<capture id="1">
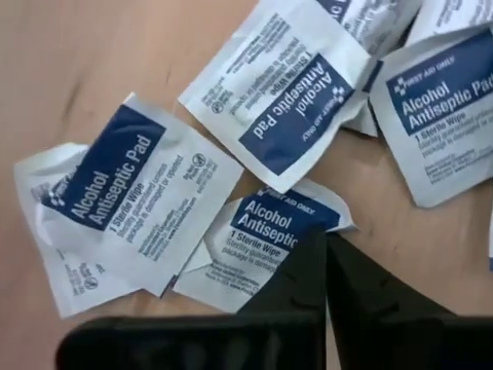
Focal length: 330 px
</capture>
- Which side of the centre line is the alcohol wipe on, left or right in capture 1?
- Left
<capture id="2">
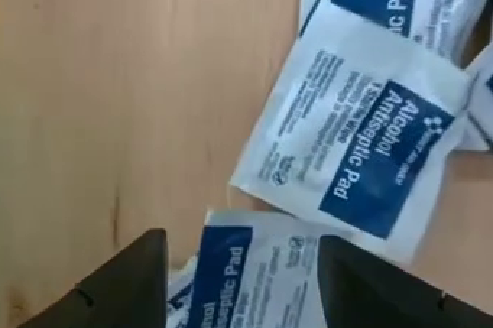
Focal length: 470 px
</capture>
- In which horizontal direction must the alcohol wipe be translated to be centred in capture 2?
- Left
